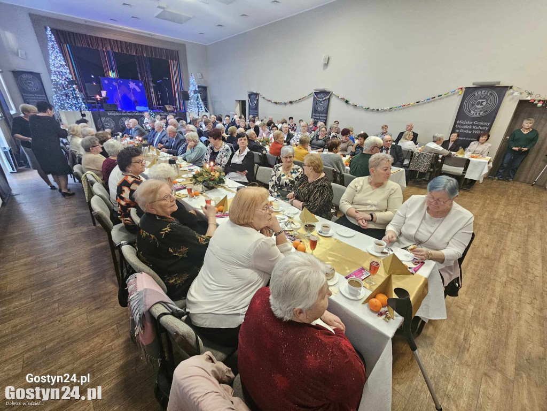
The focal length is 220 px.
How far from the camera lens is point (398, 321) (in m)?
1.16

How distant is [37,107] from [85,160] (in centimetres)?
214

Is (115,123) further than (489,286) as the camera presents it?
Yes

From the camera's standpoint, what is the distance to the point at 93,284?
2434mm

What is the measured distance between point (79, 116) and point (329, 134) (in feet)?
34.8

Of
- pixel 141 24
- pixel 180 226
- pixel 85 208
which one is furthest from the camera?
pixel 141 24

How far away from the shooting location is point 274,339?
82 centimetres

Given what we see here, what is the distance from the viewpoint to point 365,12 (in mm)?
7191

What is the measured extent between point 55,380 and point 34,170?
7.56 meters

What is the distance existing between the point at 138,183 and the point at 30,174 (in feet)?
20.8

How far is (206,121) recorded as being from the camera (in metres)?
8.20

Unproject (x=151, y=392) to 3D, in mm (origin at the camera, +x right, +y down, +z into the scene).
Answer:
(-850, 1303, 1574)

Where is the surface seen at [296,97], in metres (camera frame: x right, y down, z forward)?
(1.01, -4.68, 9.79)

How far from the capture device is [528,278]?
2662 millimetres

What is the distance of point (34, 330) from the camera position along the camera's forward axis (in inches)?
76.0

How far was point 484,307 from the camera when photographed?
227 centimetres

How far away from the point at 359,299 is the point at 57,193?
20.7 ft

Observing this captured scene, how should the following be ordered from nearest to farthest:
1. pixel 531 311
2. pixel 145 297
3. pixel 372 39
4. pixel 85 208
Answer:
pixel 145 297
pixel 531 311
pixel 85 208
pixel 372 39

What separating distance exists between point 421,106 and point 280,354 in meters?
8.18

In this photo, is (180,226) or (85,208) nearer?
(180,226)

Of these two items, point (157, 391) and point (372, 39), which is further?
point (372, 39)

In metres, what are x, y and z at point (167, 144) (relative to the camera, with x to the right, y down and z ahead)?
(-2.76, -1.60, 5.89)

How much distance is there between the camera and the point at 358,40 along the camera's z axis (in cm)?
755
